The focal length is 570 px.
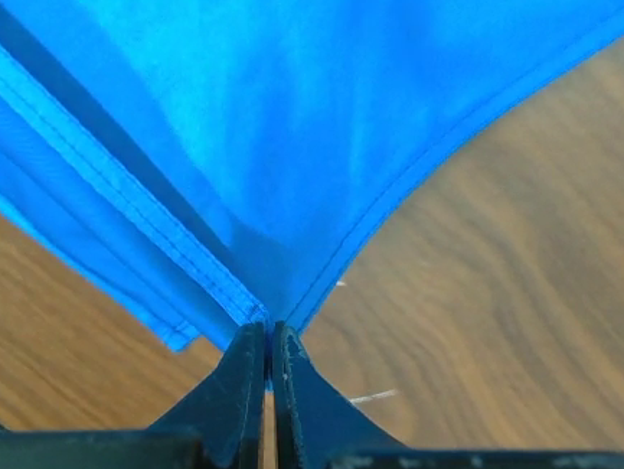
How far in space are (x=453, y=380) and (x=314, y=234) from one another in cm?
9.7

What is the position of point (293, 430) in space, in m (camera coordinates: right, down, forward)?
(-0.003, 0.028, 0.078)

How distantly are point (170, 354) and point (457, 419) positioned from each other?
13.0cm

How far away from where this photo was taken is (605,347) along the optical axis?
0.22 metres

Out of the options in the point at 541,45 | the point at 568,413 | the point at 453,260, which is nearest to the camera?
the point at 541,45

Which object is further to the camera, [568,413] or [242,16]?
[568,413]

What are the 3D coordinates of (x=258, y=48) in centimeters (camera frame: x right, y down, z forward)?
(-1.7, -5.8, 18.0)

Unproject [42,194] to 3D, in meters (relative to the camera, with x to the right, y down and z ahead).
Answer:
(-0.104, -0.016, 0.213)

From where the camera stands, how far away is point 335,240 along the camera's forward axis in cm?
19.0

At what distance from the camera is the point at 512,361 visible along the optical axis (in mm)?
230

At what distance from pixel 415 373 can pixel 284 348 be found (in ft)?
0.44

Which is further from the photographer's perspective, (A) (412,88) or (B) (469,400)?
(B) (469,400)

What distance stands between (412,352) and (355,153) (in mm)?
92

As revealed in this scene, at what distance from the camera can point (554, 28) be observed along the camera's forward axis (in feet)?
0.56

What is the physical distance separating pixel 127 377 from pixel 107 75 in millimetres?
144

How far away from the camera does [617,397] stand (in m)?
0.23

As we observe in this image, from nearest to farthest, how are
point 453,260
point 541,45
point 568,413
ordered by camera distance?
point 541,45 < point 453,260 < point 568,413

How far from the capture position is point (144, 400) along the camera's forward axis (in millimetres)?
267

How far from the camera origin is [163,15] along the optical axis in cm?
17.9

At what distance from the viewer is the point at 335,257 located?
7.27 inches

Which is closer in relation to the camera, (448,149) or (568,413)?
(448,149)

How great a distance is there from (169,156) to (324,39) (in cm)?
6.3

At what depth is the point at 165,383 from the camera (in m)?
0.26
